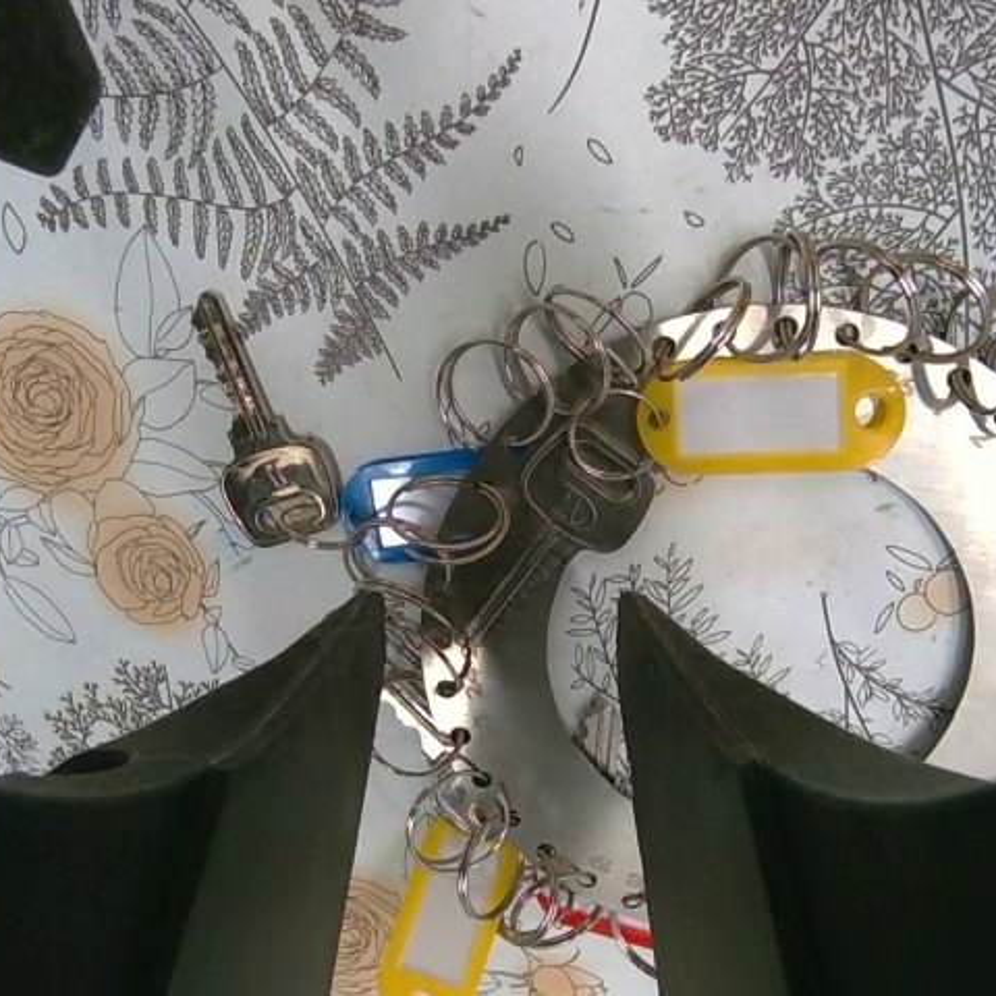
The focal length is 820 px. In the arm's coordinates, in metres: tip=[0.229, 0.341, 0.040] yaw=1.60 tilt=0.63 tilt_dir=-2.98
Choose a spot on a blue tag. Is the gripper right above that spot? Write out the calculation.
Blue tag: pixel (391, 509)
Going straight down, the gripper lands at: (507, 576)
Error right in the image ≈ -0.025 m
Error up in the image ≈ 0.013 m
Image right, in the arm's axes = (cos(yaw), sin(yaw)) = (cos(1.60), sin(1.60)) = (-0.029, 1.000)
Image up, in the arm's axes = (-sin(yaw), cos(yaw)) = (-1.000, -0.029)
Move = error right × image right + error up × image up = -0.025 × (-0.029, 1.000) + 0.013 × (-1.000, -0.029) = (-0.012, -0.025) m
Goal = tip + move = (0.229, 0.341) + (-0.012, -0.025) = (0.217, 0.316) m
Length of the move = √((-0.012)² + (-0.025)²) = 0.028 m
Lined up (within 0.02 m)? 0.028 ≥ 0.02, so no
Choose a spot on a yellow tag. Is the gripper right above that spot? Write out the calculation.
Yellow tag: pixel (772, 411)
Going straight down, the gripper lands at: (507, 576)
Error right in the image ≈ 0.050 m
Error up in the image ≈ 0.036 m
Image right, in the arm's axes = (cos(yaw), sin(yaw)) = (cos(1.60), sin(1.60)) = (-0.029, 1.000)
Image up, in the arm's axes = (-sin(yaw), cos(yaw)) = (-1.000, -0.029)
Move = error right × image right + error up × image up = 0.050 × (-0.029, 1.000) + 0.036 × (-1.000, -0.029) = (-0.037, 0.049) m
Goal = tip + move = (0.229, 0.341) + (-0.037, 0.049) = (0.192, 0.390) m
Length of the move = √((-0.037)² + 0.049²) = 0.061 m
Lined up (within 0.02 m)? 0.061 ≥ 0.02, so no
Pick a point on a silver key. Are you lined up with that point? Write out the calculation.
Silver key: pixel (258, 467)
Going straight down, the gripper lands at: (507, 576)
Error right in the image ≈ -0.052 m
Error up in the image ≈ 0.022 m
Image right, in the arm's axes = (cos(yaw), sin(yaw)) = (cos(1.60), sin(1.60)) = (-0.029, 1.000)
Image up, in the arm's axes = (-sin(yaw), cos(yaw)) = (-1.000, -0.029)
Move = error right × image right + error up × image up = -0.052 × (-0.029, 1.000) + 0.022 × (-1.000, -0.029) = (-0.020, -0.053) m
Goal = tip + move = (0.229, 0.341) + (-0.020, -0.053) = (0.209, 0.288) m
Length of the move = √((-0.020)² + (-0.053)²) = 0.057 m
Lined up (within 0.02 m)? 0.057 ≥ 0.02, so no
